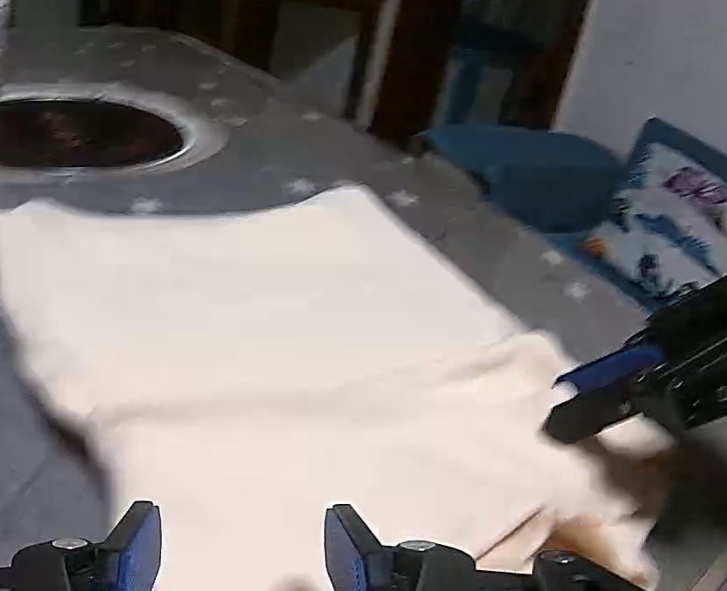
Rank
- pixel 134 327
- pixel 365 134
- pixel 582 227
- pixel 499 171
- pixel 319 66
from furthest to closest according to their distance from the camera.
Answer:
pixel 319 66
pixel 582 227
pixel 499 171
pixel 365 134
pixel 134 327

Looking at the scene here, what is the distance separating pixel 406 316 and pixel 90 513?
0.209 m

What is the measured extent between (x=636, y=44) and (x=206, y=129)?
172.9 centimetres

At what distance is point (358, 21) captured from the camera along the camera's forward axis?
2687 millimetres

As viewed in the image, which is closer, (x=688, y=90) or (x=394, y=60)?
(x=688, y=90)

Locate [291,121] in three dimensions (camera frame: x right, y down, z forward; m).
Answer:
(-0.075, -0.193, 0.697)

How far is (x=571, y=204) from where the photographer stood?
1599 mm

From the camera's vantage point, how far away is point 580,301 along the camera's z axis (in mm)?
477

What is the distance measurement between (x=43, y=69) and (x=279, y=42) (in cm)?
262.1

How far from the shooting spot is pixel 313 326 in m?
0.328

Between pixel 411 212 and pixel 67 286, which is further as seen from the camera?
pixel 411 212

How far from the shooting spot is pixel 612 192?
1.701 meters

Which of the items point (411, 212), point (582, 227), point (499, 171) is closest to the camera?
point (411, 212)

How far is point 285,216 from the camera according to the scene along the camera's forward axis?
0.422 meters

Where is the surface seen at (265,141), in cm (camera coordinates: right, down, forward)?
(-9.0, -14.8, 60.5)

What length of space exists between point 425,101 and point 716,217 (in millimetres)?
1597

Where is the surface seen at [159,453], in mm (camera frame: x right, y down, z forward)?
(-68, 53, 206)

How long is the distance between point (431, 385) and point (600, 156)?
1579 mm

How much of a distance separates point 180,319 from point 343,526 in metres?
0.198

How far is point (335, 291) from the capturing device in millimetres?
364

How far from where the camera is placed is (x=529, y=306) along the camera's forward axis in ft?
1.453

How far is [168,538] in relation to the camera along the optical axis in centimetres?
18.1

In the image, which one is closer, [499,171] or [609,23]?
[499,171]
